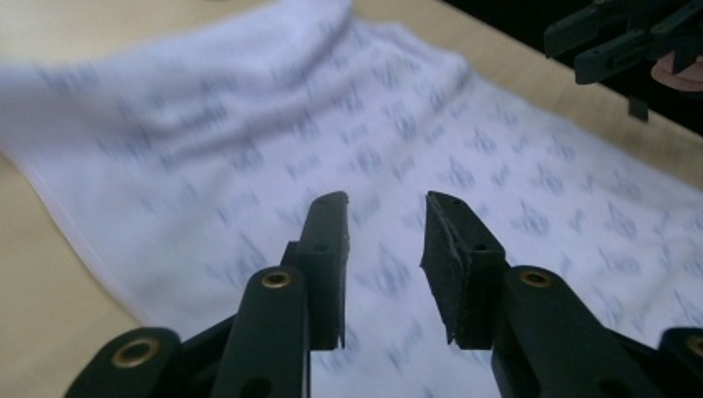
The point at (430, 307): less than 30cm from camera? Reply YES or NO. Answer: YES
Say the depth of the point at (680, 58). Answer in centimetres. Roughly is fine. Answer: It's about 24cm away.
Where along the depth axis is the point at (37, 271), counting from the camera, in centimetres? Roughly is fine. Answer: 17cm, roughly.
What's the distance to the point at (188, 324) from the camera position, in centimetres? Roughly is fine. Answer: The camera is 17cm from the point at (188, 324).
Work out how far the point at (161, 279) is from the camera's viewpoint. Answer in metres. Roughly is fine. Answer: It's about 0.18m away.
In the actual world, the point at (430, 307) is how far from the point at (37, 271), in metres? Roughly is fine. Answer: My estimate is 0.20m.
